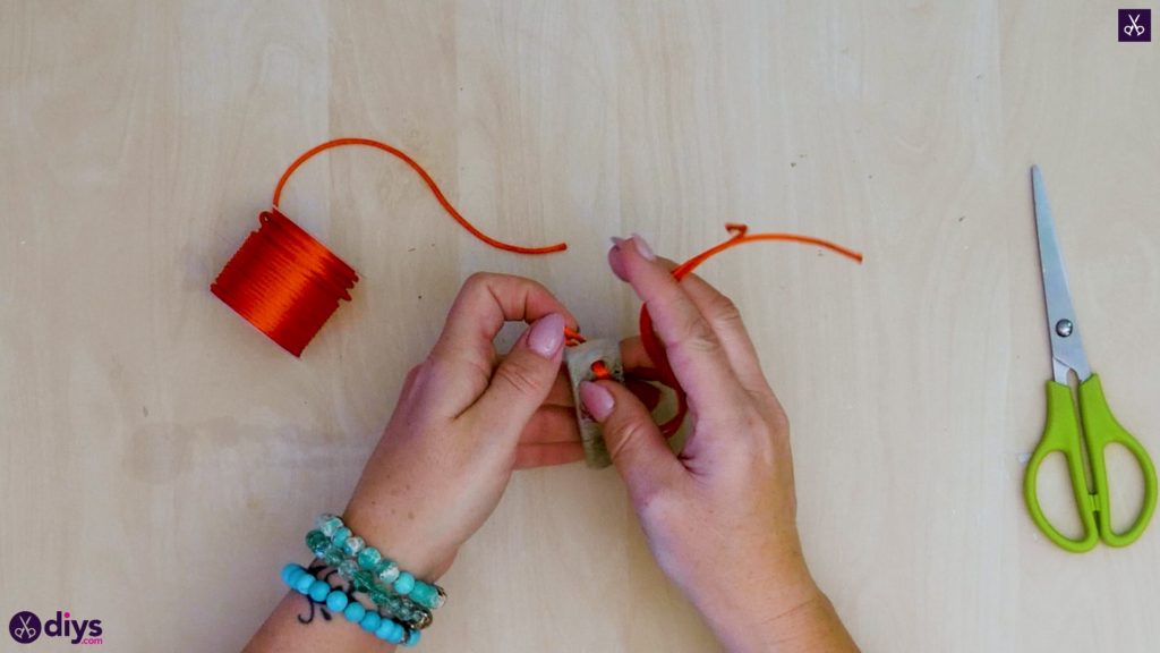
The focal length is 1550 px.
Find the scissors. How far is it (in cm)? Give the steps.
Pixel: (1085, 410)
Edge pixels: (1033, 167), (1100, 540)
Apparent size = sqrt((1100 - 1033)**2 + (540 - 167)**2) = 379 px
Physical size ~ 19.2 cm
Distance from the camera = focal length * physical size / apparent size = 1550 * 19.2 / 379 = 78.5 cm
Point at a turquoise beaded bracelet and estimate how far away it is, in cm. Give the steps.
Pixel: (347, 605)
Edge pixels: (282, 569), (416, 644)
Apparent size = sqrt((416 - 282)**2 + (644 - 569)**2) = 154 px
Physical size ~ 7.0 cm
Distance from the camera = focal length * physical size / apparent size = 1550 * 7.0 / 154 = 70.5 cm
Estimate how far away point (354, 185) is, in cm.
81.2
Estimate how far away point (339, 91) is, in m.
0.818
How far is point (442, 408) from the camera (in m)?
0.712
